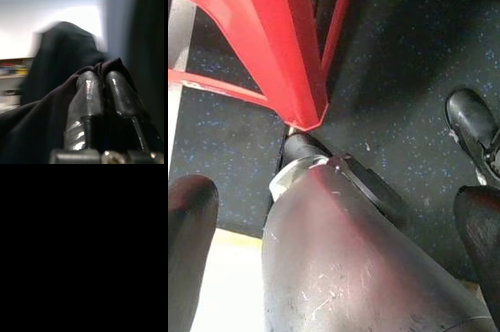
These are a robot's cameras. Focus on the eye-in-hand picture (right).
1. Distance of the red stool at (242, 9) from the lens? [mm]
about 247 mm
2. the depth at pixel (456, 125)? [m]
about 0.641 m
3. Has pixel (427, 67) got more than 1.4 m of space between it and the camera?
no
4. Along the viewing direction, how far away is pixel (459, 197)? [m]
about 0.102 m
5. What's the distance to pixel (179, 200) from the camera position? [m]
about 0.075 m
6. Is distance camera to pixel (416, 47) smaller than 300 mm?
no
